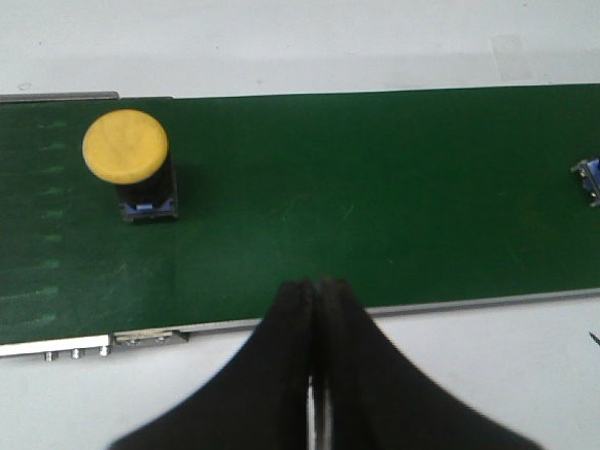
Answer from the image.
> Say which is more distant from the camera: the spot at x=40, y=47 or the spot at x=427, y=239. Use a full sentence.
Looking at the spot at x=40, y=47 and the spot at x=427, y=239, the one further back is the spot at x=40, y=47.
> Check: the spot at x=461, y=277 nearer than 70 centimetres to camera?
yes
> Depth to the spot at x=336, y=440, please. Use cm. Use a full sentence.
From the viewpoint of this photo, the spot at x=336, y=440 is 8.0 centimetres away.
